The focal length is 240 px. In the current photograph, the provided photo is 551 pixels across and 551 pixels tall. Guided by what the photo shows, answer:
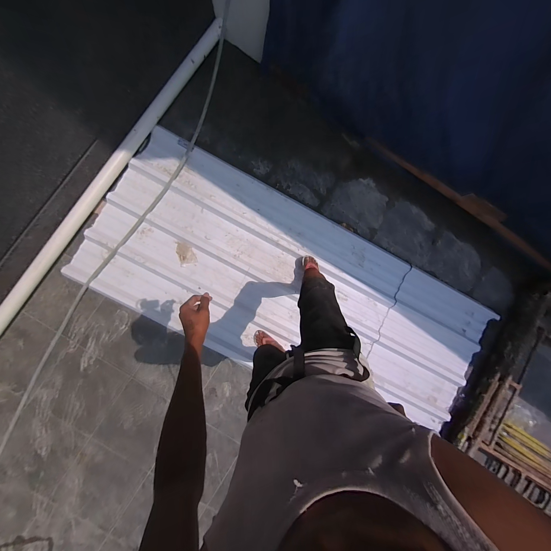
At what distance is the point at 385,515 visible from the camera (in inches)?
7.33

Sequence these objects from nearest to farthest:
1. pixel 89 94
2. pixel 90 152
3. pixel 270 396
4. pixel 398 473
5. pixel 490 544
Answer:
pixel 490 544, pixel 398 473, pixel 270 396, pixel 89 94, pixel 90 152

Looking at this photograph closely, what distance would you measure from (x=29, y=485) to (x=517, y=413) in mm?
2865

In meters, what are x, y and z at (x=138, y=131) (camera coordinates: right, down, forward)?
(-0.771, -0.813, 1.326)

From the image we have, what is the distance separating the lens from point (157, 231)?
138.6 cm

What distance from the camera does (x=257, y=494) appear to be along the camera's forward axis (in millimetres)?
239

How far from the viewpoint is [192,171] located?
1.426 metres

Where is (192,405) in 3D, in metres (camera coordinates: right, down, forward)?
(-0.161, 0.251, 0.455)

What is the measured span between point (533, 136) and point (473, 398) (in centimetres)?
145.3

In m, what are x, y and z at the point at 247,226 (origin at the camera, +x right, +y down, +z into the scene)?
(-0.172, -0.301, 1.439)

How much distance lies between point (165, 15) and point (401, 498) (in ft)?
5.887

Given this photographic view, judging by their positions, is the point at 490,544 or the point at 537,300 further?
the point at 537,300

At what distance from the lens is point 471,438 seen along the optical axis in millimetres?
1410

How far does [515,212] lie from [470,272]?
1.331 feet

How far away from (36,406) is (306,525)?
174.3 centimetres

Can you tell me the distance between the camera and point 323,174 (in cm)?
149.4

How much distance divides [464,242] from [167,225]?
1.874 meters

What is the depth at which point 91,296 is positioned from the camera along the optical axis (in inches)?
52.39

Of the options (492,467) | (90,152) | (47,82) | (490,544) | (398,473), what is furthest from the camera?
(492,467)

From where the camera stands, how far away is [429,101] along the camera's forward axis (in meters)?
1.161

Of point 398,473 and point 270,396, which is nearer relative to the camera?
point 398,473

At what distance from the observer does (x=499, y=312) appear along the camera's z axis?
1.509 meters

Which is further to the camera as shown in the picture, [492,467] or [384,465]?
[492,467]
